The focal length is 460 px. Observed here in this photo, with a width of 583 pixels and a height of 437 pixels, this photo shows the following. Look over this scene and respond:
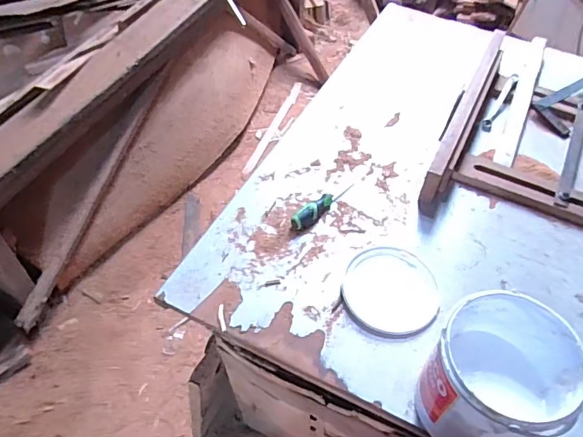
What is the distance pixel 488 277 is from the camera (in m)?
0.846

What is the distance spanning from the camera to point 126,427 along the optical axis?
4.428 feet

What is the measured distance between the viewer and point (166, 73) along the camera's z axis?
1543 mm

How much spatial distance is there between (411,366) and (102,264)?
1.257 meters

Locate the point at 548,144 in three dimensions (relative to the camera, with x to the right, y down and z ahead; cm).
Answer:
(60.5, -17.3, 106.8)

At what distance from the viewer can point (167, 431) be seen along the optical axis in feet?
4.501

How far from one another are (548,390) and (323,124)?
73.5 centimetres

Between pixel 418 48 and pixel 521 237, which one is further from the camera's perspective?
pixel 418 48

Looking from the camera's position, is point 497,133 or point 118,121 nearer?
point 497,133

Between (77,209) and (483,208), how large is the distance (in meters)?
1.190

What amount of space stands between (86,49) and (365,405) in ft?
4.000

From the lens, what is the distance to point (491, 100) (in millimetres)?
1146

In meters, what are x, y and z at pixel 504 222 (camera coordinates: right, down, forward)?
(0.440, 0.009, 0.933)

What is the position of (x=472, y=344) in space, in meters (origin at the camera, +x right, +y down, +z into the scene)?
(0.274, 0.190, 0.675)

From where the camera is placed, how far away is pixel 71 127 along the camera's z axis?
1.250 m

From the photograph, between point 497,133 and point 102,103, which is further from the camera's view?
point 102,103

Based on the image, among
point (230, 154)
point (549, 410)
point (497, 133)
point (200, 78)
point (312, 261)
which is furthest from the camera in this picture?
point (230, 154)

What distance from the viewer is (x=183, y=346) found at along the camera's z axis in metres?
1.554

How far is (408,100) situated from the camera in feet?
3.722

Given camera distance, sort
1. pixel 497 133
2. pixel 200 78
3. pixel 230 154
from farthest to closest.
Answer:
pixel 230 154 → pixel 200 78 → pixel 497 133

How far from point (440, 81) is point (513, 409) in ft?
2.650

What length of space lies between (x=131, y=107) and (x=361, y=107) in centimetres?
76.2

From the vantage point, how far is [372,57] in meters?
1.230
